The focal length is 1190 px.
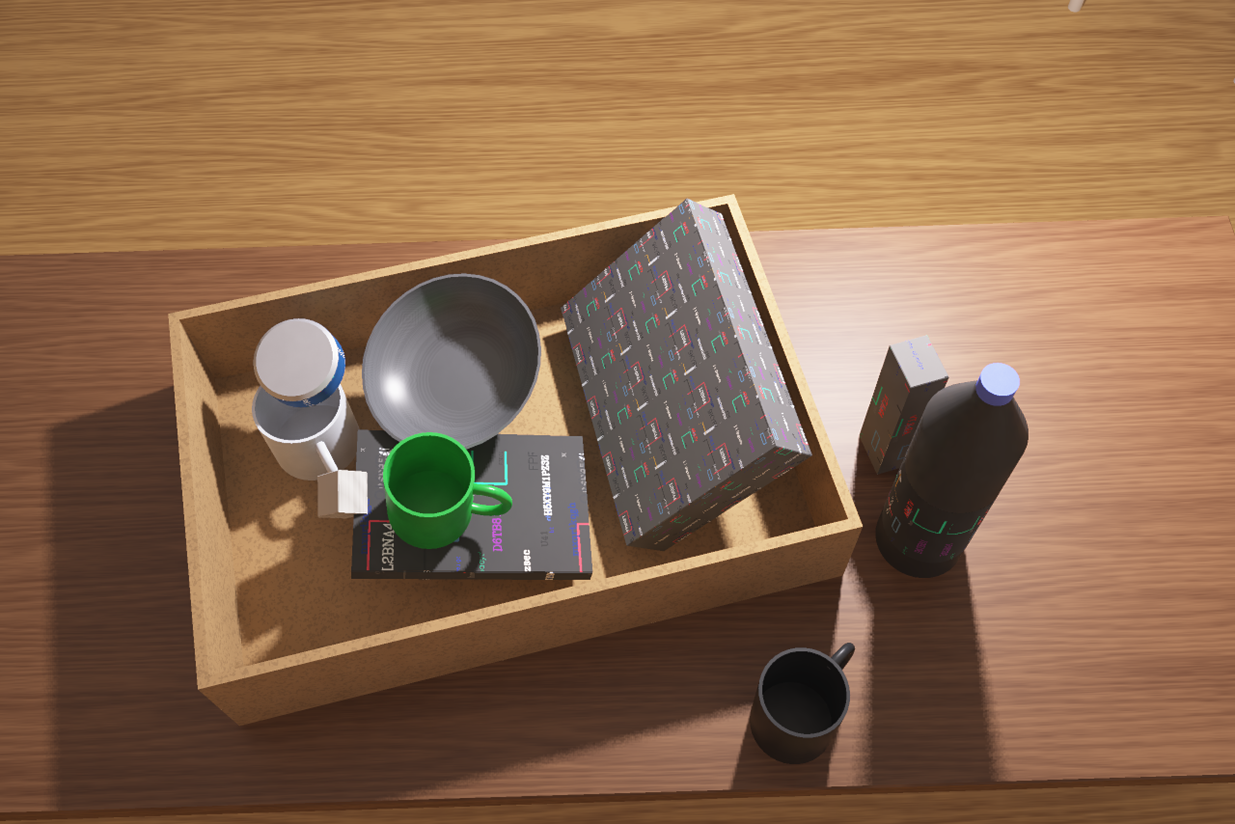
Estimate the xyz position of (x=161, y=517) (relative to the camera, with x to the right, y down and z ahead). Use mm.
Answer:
(-471, 109, 1225)

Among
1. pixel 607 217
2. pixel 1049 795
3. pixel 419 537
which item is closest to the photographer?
pixel 419 537

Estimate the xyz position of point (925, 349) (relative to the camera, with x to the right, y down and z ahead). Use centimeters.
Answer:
(28.6, -5.8, 109.9)

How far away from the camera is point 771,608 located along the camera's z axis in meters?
1.17

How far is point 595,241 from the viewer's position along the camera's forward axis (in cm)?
126.2

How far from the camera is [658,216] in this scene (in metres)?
1.25

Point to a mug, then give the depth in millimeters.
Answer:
(800, 703), 1115 millimeters

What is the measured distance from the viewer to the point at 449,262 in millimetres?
1231

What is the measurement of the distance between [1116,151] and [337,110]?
1.61 metres

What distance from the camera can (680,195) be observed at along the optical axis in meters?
2.37

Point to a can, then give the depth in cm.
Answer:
(299, 363), 116.9 cm

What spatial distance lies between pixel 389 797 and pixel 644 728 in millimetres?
242

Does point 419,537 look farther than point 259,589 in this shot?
No

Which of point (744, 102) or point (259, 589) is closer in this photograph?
point (259, 589)

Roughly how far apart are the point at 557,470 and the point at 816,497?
0.26 meters

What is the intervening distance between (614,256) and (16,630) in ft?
2.34

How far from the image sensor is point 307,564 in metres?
1.19

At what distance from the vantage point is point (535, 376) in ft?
3.77

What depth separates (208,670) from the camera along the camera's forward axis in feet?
3.36
